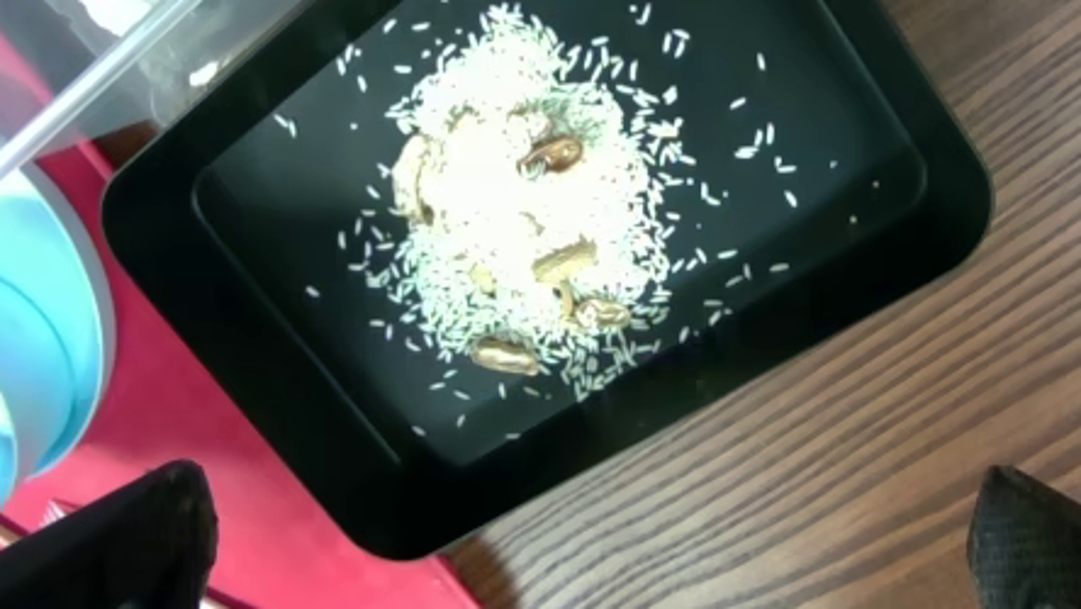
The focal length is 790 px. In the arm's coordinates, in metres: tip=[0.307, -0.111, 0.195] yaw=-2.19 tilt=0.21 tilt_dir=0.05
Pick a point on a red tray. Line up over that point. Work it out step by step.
Red tray: pixel (342, 600)
Where the gripper would land: (668, 165)
Gap right in the image ≈ -0.147 m
Gap up in the image ≈ -0.215 m
Image right, in the arm's axes = (cos(yaw), sin(yaw)) = (cos(-2.19), sin(-2.19)) = (-0.580, -0.814)
Image up, in the arm's axes = (-sin(yaw), cos(yaw)) = (0.814, -0.580)
Move = gap right × image right + gap up × image up = -0.147 × (-0.580, -0.814) + (-0.215) × (0.814, -0.580) = (-0.090, 0.244) m
Goal = tip + move = (0.307, -0.111) + (-0.090, 0.244) = (0.217, 0.133) m
Length of the move = √((-0.090)² + 0.244²) = 0.260 m
Lined up already (within 0.02 m)? 0.260 ≥ 0.02, so no
